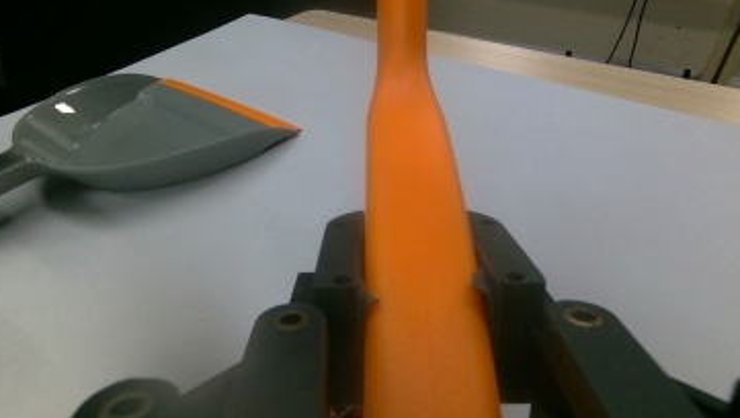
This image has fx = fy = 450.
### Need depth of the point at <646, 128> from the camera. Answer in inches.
It's roughly 11.6 in from the lens.

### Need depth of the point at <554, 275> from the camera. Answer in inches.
It's roughly 8.3 in from the lens.

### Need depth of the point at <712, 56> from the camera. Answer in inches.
It's roughly 45.2 in from the lens.

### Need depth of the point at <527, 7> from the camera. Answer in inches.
It's roughly 52.1 in from the lens.

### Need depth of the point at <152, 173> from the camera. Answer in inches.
It's roughly 11.0 in from the lens.

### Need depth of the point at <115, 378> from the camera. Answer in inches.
It's roughly 7.5 in from the lens.

